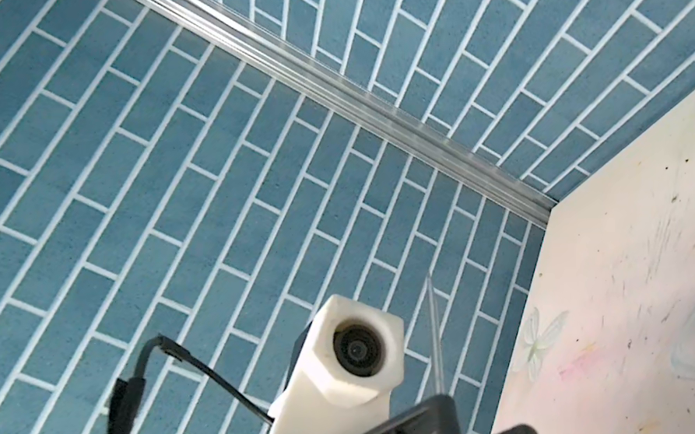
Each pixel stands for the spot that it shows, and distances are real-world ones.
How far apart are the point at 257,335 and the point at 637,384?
43.9 centimetres

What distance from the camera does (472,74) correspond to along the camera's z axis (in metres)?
0.67

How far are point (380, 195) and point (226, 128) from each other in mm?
207

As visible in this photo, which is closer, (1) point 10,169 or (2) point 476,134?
(1) point 10,169

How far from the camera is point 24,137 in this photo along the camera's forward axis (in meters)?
0.71

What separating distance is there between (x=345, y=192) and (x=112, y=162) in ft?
0.89

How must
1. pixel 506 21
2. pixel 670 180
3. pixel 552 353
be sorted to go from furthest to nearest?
1. pixel 506 21
2. pixel 552 353
3. pixel 670 180

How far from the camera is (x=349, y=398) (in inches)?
6.78

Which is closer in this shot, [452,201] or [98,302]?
[98,302]

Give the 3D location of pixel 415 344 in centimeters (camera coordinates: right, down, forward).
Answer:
(9.2, 15.9, 68.6)

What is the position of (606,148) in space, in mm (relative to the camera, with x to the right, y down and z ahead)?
(335, -85, 654)

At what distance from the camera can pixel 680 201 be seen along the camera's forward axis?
0.43 meters

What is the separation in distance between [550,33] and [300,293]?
0.41m

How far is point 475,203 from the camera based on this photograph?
78.6 centimetres

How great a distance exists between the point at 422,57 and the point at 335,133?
6.33 inches

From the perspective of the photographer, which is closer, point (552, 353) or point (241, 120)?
point (552, 353)

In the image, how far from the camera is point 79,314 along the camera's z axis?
0.64 m

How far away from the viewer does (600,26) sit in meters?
0.54

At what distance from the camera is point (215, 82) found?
2.557ft

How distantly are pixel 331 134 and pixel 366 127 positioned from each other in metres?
0.05

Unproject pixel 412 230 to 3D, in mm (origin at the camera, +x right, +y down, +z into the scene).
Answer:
(97, 21, 749)

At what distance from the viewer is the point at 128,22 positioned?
0.79 meters

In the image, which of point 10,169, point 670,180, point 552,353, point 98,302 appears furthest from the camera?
point 10,169
